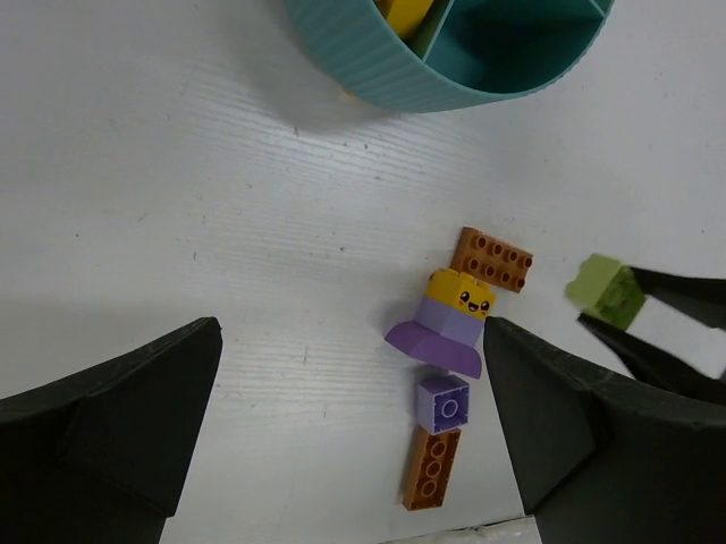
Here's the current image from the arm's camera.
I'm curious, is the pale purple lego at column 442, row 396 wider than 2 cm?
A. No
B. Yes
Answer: B
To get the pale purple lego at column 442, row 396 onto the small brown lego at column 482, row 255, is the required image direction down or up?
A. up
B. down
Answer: A
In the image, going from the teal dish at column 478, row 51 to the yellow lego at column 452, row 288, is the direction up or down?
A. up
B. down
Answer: B
